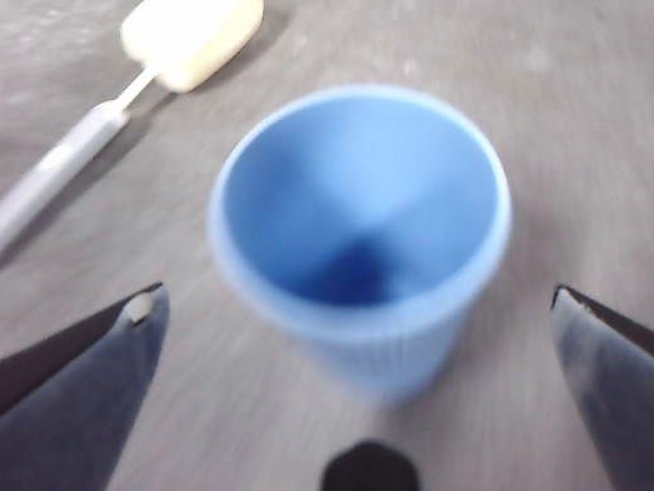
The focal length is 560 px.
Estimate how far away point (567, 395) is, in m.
0.218
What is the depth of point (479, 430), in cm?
21.4
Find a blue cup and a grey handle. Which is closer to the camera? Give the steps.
Blue cup: pixel (358, 224), depth ≈ 21.7 cm
Grey handle: pixel (96, 128), depth ≈ 30.0 cm
Comparison: 21.7 < 30.0
Closer: blue cup
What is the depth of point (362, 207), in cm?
21.1
